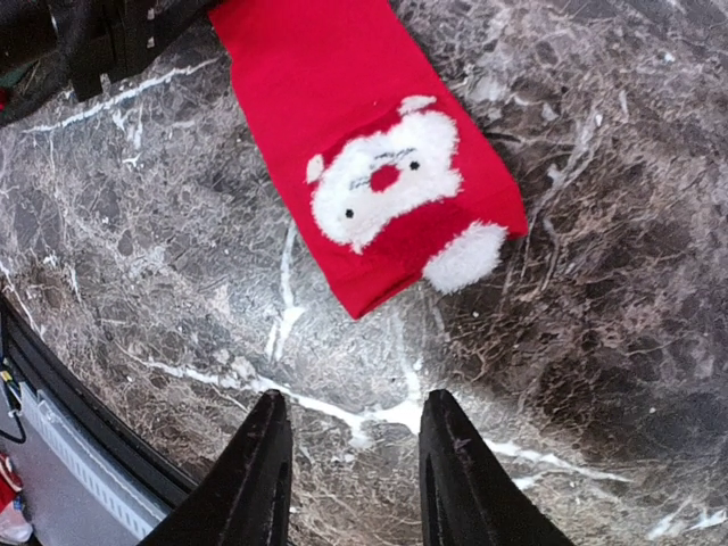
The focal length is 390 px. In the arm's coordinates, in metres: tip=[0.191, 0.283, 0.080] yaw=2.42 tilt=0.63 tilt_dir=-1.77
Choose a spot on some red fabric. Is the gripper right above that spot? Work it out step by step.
Red fabric: pixel (324, 68)
Spot straight below the gripper: (421, 338)
Error right in the image ≈ -0.037 m
Error up in the image ≈ 0.109 m
Image right, in the arm's axes = (cos(yaw), sin(yaw)) = (cos(2.42), sin(2.42)) = (-0.751, 0.661)
Image up, in the arm's axes = (-sin(yaw), cos(yaw)) = (-0.661, -0.751)
Move = error right * image right + error up * image up = -0.037 * (-0.751, 0.661) + 0.109 * (-0.661, -0.751) = (-0.044, -0.106) m
Target = tip + move = (0.191, 0.283) + (-0.044, -0.106) = (0.147, 0.177) m
Length of the move = sqrt((-0.044)^2 + (-0.106)^2) = 0.115 m
Lined up (within 0.02 m)? 0.115 >= 0.02, so no
